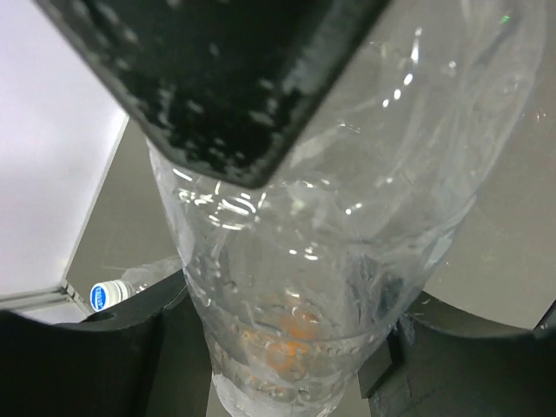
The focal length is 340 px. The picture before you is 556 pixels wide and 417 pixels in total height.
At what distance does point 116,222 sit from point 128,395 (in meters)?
0.66

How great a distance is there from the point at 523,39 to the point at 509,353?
41.9cm

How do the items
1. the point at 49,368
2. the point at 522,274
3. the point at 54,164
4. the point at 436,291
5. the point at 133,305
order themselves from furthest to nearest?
the point at 54,164, the point at 436,291, the point at 522,274, the point at 133,305, the point at 49,368

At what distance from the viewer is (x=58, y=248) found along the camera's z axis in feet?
2.34

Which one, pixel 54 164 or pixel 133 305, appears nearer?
pixel 133 305

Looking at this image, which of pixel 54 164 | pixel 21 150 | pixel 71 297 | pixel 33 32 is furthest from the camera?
pixel 71 297

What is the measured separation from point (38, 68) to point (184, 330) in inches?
24.56

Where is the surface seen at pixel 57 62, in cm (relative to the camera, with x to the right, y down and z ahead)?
(-36.6, -23.9, 54.6)

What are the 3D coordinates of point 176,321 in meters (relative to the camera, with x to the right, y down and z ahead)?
(-0.026, 0.028, 0.083)

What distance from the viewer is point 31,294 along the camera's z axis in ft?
2.33

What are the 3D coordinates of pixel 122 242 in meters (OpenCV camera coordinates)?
(-0.306, 0.065, 0.647)

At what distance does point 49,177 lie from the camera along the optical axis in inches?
24.61

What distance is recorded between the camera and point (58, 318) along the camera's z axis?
71.6 centimetres

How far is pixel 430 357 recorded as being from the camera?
6.9 cm

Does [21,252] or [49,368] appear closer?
[49,368]

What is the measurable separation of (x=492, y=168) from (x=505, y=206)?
4.3cm

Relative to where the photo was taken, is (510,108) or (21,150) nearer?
(510,108)

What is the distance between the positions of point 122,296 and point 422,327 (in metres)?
0.35

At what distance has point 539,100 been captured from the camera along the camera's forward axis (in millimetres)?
357

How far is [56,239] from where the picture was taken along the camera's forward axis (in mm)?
698

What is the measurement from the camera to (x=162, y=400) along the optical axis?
7.7 cm

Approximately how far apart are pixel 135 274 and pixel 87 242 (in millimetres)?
393

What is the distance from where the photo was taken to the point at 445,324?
71mm
